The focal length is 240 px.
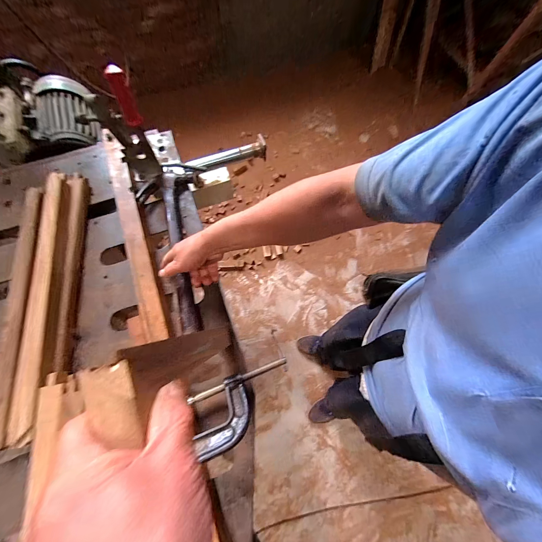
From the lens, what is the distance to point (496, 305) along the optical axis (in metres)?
0.19

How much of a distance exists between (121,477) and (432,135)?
13.83 inches

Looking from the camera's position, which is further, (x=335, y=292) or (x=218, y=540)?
(x=335, y=292)

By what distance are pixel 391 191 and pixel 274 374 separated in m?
1.13

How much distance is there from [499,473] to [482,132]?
274mm

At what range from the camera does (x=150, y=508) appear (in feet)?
0.35

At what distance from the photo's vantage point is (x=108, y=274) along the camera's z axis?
51.9cm

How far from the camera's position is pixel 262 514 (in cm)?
103.4

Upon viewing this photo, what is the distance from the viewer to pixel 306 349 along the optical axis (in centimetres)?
120.9

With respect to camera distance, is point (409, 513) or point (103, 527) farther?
point (409, 513)

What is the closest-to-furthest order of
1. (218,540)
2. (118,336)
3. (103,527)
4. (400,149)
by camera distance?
(103,527) → (400,149) → (218,540) → (118,336)

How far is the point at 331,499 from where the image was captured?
41.57 inches

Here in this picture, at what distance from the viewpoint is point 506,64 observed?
1612 mm

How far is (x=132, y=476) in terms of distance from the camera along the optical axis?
0.382 feet

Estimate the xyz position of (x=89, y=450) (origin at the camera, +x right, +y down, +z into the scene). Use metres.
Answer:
(-0.092, 0.092, 0.124)

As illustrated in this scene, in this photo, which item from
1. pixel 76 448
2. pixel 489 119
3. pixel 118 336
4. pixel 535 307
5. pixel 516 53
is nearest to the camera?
pixel 76 448

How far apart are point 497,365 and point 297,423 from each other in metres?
1.16

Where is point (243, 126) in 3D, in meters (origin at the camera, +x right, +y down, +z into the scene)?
(-0.212, -1.116, 1.875)

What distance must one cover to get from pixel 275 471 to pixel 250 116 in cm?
208.9

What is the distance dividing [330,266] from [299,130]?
3.504 ft

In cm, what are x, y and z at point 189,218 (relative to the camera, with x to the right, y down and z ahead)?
(-19.2, -12.2, 57.0)

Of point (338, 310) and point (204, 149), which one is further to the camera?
point (204, 149)

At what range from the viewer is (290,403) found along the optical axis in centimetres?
117.8
